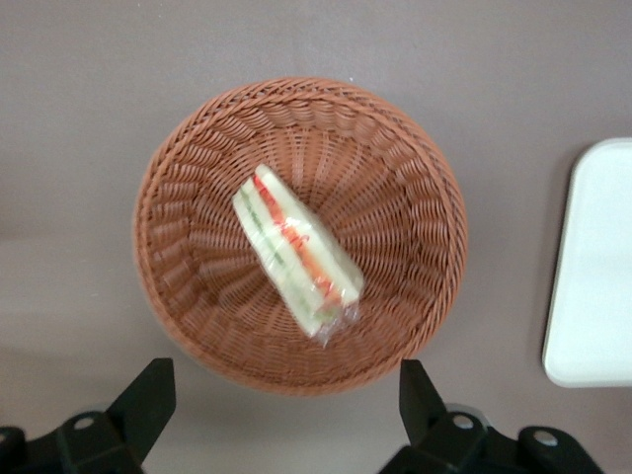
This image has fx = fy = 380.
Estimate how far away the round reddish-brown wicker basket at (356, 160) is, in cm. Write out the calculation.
Real span ≈ 28.7 cm
Edges: (135, 236), (466, 236)
Apparent span = 466 − 135 = 331 px
Distance from the camera = focal length × real span ÷ apparent span = 380 × 28.7 ÷ 331 = 32.9 cm
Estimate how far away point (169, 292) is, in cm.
36.0
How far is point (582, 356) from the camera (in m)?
0.428
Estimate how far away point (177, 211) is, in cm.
35.3
